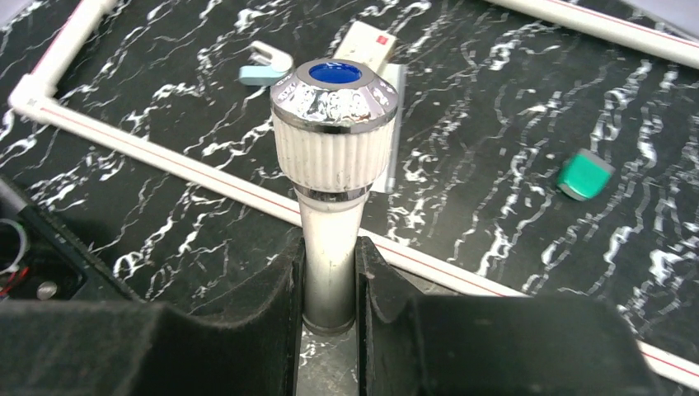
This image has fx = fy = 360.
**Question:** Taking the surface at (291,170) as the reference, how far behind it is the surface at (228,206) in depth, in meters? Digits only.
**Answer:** 0.327

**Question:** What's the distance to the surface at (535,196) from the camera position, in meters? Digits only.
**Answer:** 0.430

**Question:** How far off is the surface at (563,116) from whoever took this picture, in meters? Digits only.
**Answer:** 0.452

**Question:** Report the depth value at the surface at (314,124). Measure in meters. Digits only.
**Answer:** 0.091

